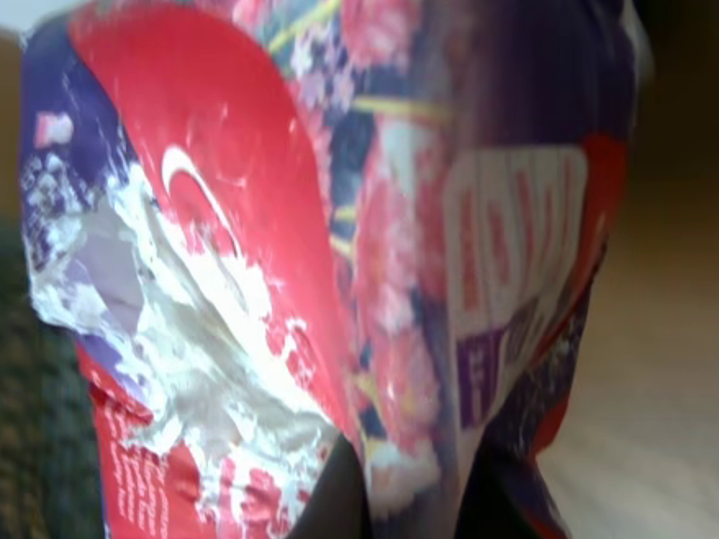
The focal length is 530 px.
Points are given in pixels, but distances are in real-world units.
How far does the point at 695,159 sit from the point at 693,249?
3.5cm

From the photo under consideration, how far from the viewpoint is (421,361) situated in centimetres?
6.7

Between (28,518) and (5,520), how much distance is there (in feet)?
0.052

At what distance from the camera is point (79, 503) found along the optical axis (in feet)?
1.597

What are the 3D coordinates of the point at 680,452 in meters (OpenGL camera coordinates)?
(0.123, -0.070, -0.195)

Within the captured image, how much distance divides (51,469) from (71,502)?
35 mm

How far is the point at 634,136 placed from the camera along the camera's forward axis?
21.5 centimetres

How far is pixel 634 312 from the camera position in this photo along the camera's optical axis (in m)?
0.211

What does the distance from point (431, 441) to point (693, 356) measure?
0.174 m

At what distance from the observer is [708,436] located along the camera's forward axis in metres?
0.188

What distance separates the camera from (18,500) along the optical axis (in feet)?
1.507

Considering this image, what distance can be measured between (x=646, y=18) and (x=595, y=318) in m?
0.129

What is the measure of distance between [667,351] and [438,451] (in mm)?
174

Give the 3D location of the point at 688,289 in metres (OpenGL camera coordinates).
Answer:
(0.127, -0.008, -0.196)

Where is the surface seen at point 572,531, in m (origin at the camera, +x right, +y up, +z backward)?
(0.093, -0.114, -0.226)

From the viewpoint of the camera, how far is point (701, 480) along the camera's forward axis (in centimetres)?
18.9

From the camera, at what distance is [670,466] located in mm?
197

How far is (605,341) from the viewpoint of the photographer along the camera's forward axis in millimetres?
220
